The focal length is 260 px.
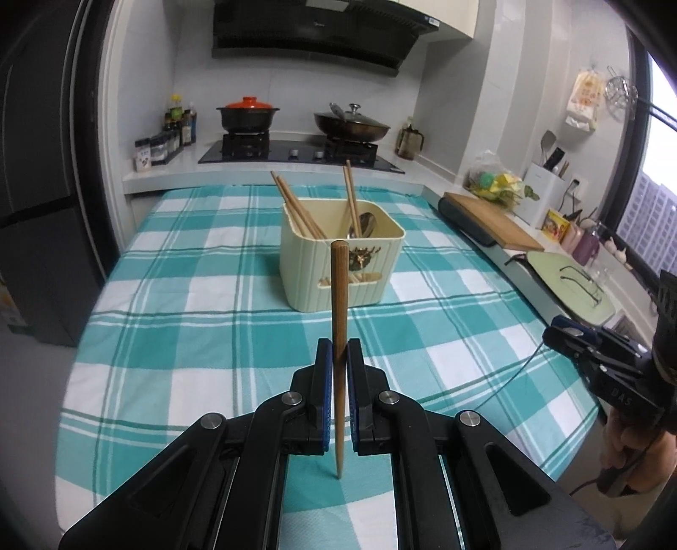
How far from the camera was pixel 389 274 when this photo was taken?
382 millimetres

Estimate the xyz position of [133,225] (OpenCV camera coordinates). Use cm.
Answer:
(-67.0, -18.2, 66.0)

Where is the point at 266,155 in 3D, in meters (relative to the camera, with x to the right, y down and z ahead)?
(-0.244, -0.434, 0.818)

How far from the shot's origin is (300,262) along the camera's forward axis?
325 mm

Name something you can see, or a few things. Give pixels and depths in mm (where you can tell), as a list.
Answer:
- teal checked tablecloth (190, 330): 310 mm
- single wooden chopstick (338, 321)
- spoon (367, 224): 437 mm
- cream utensil holder (306, 269): 327 mm

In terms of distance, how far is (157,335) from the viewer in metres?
0.289

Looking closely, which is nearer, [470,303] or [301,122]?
[470,303]

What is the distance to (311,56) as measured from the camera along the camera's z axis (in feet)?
2.787

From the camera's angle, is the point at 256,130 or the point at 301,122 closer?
the point at 256,130

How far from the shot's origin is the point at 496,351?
368 millimetres

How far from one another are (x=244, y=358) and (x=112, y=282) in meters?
0.299

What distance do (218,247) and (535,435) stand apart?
0.625 m

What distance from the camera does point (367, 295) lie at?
395 millimetres

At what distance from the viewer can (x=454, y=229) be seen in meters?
0.741

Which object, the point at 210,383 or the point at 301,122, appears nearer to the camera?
the point at 210,383

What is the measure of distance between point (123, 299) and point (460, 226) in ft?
2.680

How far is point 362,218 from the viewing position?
1.447 ft

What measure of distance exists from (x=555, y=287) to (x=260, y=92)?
1341 millimetres
